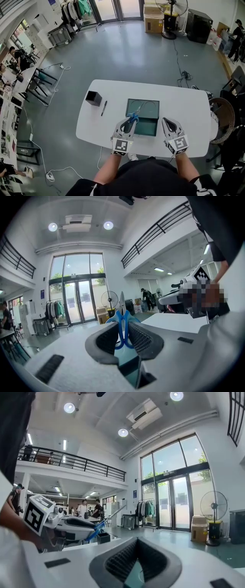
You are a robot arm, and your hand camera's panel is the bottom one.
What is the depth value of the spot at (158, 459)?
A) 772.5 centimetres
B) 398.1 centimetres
B) 398.1 centimetres
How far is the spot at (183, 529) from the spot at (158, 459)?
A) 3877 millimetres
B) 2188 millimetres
A) 3877 millimetres
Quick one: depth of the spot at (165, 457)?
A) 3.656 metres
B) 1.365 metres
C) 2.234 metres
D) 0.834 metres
A) 3.656 metres
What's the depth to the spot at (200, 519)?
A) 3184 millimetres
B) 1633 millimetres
B) 1633 millimetres
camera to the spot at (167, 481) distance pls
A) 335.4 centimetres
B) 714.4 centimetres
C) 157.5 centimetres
A) 335.4 centimetres
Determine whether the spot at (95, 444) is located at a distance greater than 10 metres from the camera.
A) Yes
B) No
B) No
